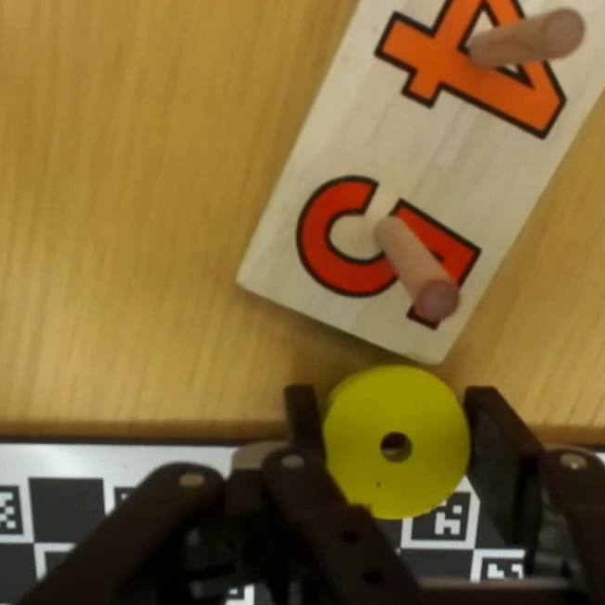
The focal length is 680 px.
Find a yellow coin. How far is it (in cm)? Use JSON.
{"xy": [397, 426], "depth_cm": 16.4}
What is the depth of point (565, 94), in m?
0.141
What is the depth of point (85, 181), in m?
0.159
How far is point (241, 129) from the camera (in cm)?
15.5
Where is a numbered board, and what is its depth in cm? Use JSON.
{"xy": [434, 141], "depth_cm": 14.5}
